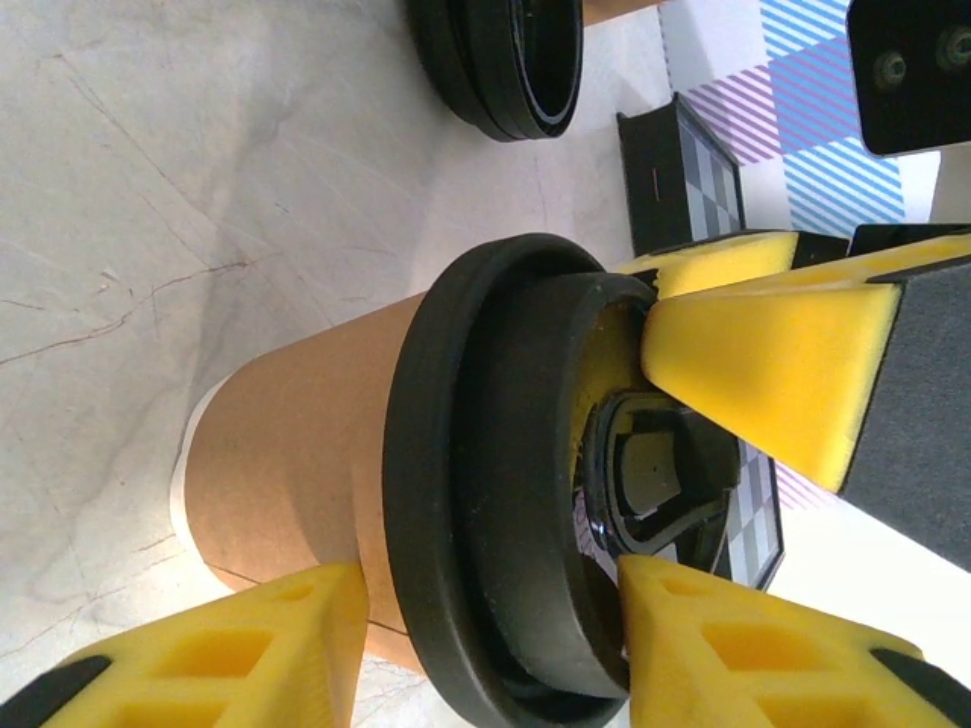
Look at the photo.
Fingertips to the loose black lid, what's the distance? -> 7.3 inches
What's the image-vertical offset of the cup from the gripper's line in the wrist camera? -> up 0.6 inches
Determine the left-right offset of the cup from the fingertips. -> left 1.2 inches
